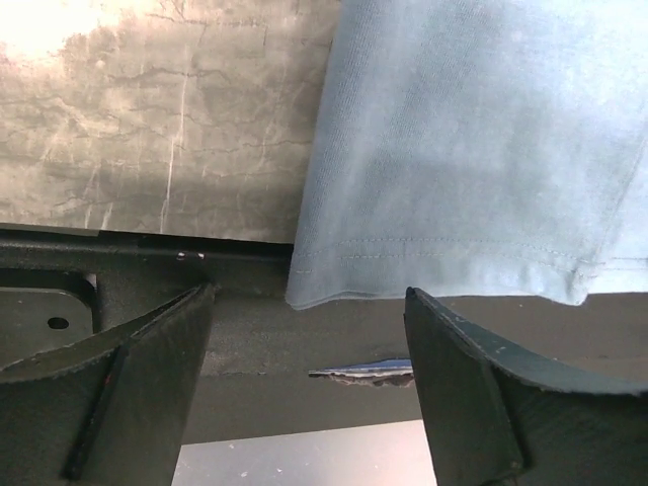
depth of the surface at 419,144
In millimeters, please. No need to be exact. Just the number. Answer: 138
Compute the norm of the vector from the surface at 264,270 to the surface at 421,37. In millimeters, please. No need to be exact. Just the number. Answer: 95
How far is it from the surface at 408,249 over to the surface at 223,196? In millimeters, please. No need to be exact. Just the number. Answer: 78
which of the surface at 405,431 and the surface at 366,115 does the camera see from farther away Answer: surface at 405,431
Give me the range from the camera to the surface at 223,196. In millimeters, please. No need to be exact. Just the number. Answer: 131
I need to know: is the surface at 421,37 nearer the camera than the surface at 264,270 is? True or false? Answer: True
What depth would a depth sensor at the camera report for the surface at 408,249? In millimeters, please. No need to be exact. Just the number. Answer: 164
